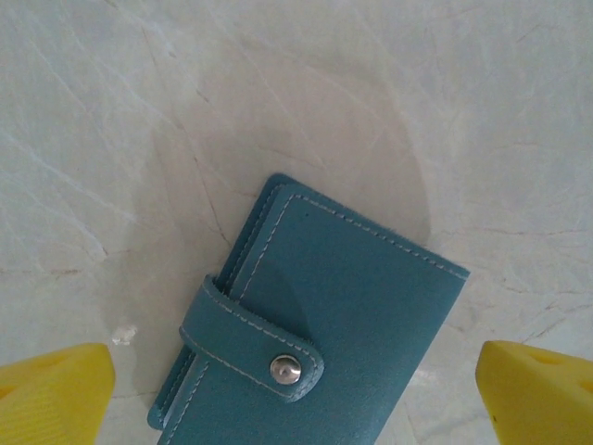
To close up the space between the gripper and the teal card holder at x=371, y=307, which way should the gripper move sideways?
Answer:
right
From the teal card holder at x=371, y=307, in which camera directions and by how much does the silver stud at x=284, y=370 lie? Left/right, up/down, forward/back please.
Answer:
left by 2.8 centimetres, then down by 1.8 centimetres, then back by 0.5 centimetres
